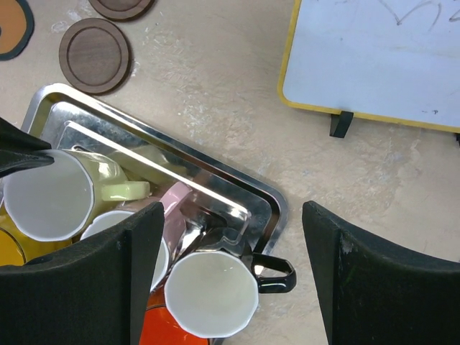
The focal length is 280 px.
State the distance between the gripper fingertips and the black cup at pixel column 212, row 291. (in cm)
14.5

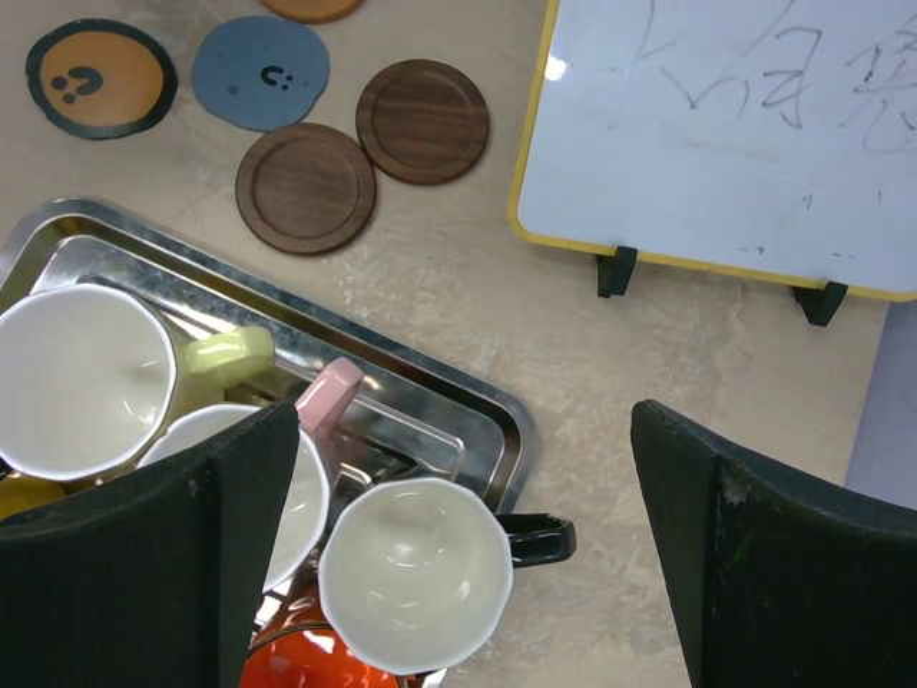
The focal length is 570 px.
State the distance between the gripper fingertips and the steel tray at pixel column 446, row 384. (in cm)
21.1

